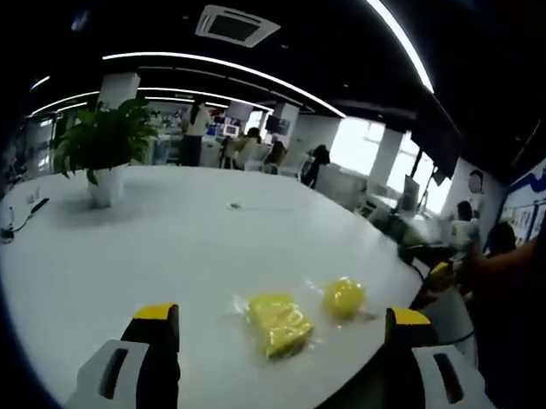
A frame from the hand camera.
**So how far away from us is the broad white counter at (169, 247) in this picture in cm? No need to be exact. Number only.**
35

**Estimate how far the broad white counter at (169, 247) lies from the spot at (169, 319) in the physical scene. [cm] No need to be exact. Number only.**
33

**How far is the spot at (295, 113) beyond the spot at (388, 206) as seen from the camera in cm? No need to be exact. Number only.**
385

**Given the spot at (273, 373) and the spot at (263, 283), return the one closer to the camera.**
spot at (273, 373)

